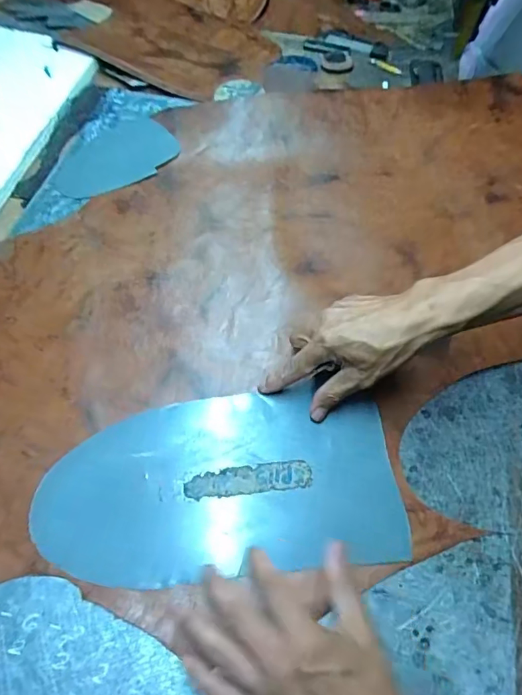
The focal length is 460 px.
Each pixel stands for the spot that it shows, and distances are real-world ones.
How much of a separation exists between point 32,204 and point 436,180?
1.669ft

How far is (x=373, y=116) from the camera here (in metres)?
0.632

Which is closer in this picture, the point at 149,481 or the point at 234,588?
the point at 234,588

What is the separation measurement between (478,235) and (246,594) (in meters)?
0.469

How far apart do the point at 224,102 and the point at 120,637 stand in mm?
632

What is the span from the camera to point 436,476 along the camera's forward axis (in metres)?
0.408

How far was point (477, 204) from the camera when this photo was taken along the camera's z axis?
0.568 m

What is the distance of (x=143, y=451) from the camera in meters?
0.409

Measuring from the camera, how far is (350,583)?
0.339m

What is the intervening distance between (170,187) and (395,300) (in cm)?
34.0

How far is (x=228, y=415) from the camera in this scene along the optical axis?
1.411 feet

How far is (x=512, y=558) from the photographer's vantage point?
0.374 m

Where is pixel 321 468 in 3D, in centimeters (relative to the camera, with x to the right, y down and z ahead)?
(5.4, 10.8, 40.5)

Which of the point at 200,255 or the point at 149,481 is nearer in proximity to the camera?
the point at 149,481

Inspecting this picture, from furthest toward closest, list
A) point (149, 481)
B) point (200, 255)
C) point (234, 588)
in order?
1. point (200, 255)
2. point (149, 481)
3. point (234, 588)

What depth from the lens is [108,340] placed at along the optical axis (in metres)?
0.463

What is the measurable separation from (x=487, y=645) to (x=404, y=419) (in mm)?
184

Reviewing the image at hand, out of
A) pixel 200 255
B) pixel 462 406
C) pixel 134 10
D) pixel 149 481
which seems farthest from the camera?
pixel 134 10

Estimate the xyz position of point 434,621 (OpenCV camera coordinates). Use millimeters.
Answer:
(134, 211, 351)

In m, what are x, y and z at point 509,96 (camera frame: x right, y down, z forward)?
(0.343, -0.345, 0.627)

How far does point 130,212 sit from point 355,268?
279mm

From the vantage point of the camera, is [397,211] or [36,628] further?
[397,211]

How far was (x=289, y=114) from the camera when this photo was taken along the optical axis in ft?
2.030
